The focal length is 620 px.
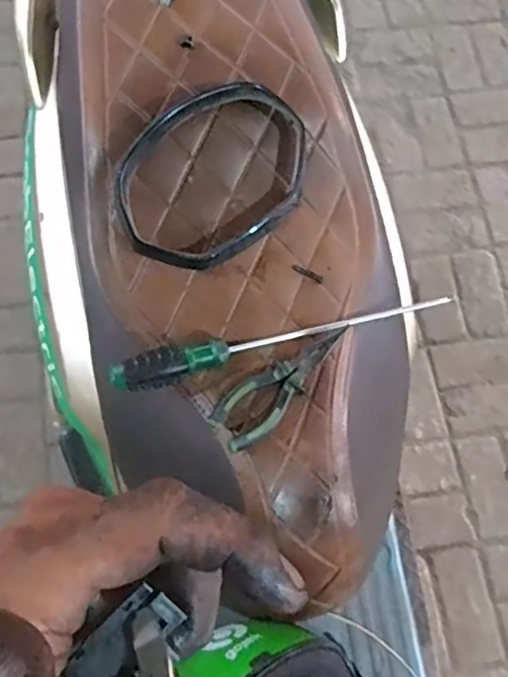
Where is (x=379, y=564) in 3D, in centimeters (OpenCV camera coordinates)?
(18.7, 33.8, 96.6)

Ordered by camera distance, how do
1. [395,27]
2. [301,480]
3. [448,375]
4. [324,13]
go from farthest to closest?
[395,27]
[448,375]
[324,13]
[301,480]

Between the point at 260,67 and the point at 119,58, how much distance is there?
0.458ft

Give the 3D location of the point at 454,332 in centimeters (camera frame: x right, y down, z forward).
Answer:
(46.1, -1.6, 146.3)

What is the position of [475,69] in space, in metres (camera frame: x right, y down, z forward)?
(0.580, -0.710, 1.633)

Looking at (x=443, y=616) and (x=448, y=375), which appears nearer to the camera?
(x=443, y=616)

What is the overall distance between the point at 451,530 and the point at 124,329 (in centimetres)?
96.6

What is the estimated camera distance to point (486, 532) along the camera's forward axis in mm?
1302

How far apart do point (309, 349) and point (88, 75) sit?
0.34m

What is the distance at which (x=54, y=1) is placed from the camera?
0.65 meters

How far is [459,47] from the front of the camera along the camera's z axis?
1655 mm

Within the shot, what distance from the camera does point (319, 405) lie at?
1.880 ft

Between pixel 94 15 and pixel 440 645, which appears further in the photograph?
pixel 440 645

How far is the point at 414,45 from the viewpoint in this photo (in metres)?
1.65

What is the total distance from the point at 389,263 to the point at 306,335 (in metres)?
0.12

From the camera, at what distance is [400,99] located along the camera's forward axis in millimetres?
1580

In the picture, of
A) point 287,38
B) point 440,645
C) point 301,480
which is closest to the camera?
point 301,480

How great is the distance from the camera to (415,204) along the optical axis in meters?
1.52

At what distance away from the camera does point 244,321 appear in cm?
59.1

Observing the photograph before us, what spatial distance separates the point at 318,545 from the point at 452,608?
2.718ft

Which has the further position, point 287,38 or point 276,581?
point 287,38

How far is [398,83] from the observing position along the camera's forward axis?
5.411 feet

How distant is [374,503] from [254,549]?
542 millimetres
